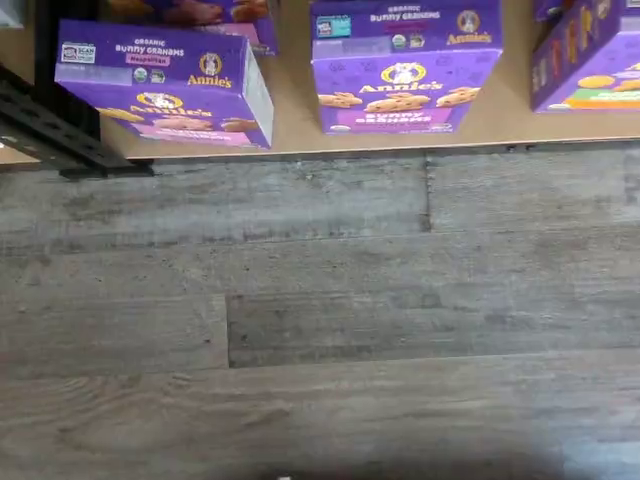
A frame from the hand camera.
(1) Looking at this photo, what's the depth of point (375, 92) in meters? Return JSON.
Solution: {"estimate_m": 0.504}
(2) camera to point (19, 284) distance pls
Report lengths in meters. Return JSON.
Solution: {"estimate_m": 0.705}
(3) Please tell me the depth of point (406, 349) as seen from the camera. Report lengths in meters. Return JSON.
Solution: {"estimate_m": 0.680}
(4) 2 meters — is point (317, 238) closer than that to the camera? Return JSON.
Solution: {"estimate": true}
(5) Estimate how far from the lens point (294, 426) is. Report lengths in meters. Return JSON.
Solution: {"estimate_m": 0.677}
